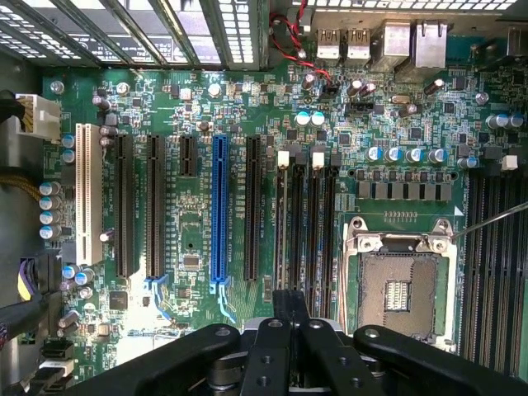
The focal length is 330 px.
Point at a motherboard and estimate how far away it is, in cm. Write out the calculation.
Position in the image: (217, 189)
Edge pixels: (45, 225), (468, 194)
Span in the image = √((468 − 45)² + (225 − 194)²) = 424 px
Physical span ≈ 27.4 cm
Depth = focal length × physical span / span in the image = 330 × 27.4 / 424 = 21.3 cm
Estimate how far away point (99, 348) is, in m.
0.21
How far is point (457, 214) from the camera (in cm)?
21.0
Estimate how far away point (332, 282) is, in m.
0.21
